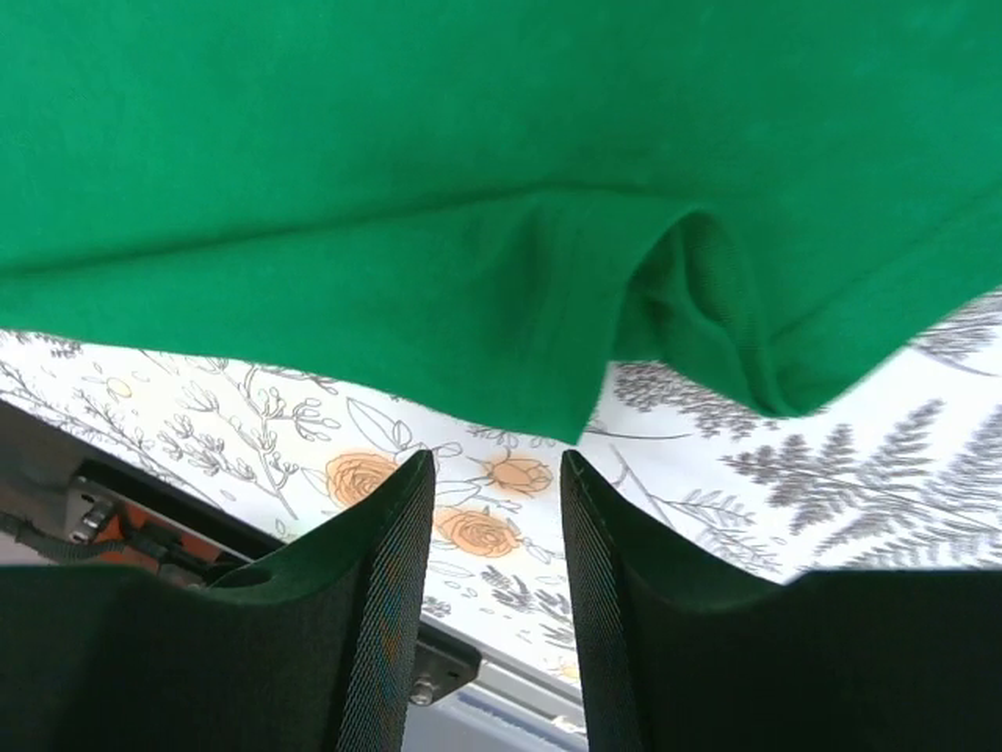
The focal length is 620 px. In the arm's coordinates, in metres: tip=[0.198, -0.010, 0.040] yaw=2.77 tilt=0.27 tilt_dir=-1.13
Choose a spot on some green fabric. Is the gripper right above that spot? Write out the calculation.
Green fabric: pixel (454, 204)
Spot straight below the gripper: (509, 414)
Error right in the picture ≈ -0.014 m
Error up in the picture ≈ 0.053 m
Picture right, in the arm's axes = (cos(yaw), sin(yaw)) = (cos(2.77), sin(2.77)) = (-0.932, 0.363)
Picture up, in the arm's axes = (-sin(yaw), cos(yaw)) = (-0.363, -0.932)
Move = error right * picture right + error up * picture up = -0.014 * (-0.932, 0.363) + 0.053 * (-0.363, -0.932) = (-0.006, -0.054) m
New position = tip + move = (0.198, -0.010) + (-0.006, -0.054) = (0.192, -0.064) m
Distance to move = sqrt((-0.006)^2 + (-0.054)^2) = 0.054 m
Lined up (within 0.02 m)? 0.054 >= 0.02, so no
